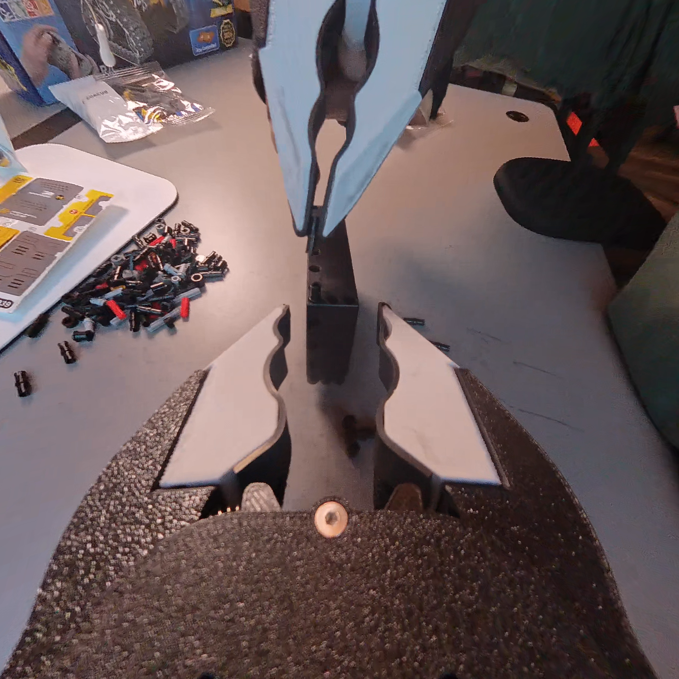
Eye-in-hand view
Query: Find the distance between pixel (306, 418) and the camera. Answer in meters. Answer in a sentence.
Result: Pixel (306, 418) sits 0.176 m from the camera.
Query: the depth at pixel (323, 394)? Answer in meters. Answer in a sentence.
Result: The camera is separated from pixel (323, 394) by 0.185 m.
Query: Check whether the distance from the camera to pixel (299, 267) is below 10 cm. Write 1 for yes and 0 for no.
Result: 0
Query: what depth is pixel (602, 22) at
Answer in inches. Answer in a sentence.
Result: Pixel (602, 22) has a depth from the camera of 7.8 in.
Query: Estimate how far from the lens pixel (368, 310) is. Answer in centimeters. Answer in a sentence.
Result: Pixel (368, 310) has a depth from the camera of 22.4 cm.
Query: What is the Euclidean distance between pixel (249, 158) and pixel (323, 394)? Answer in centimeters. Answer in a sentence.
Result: From pixel (249, 158) to pixel (323, 394) it is 28.3 cm.
